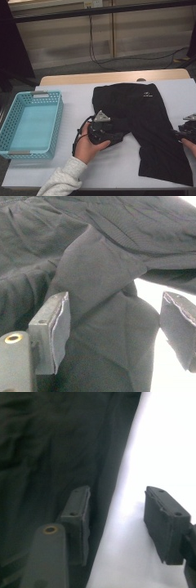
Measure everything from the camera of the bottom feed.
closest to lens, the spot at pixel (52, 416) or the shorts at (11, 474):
the shorts at (11, 474)
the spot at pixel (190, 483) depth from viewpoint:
0.134 m
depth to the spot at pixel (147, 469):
0.142 m
